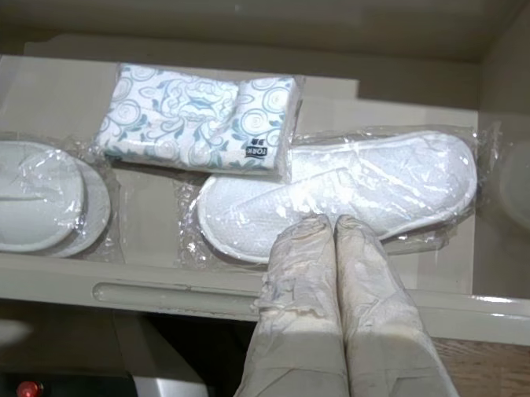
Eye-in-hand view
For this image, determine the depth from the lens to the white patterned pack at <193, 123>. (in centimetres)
Roughly 49.6 cm from the viewpoint.
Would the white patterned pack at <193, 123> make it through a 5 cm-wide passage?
nope
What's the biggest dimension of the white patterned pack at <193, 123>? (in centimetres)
Maybe 18.8 cm.
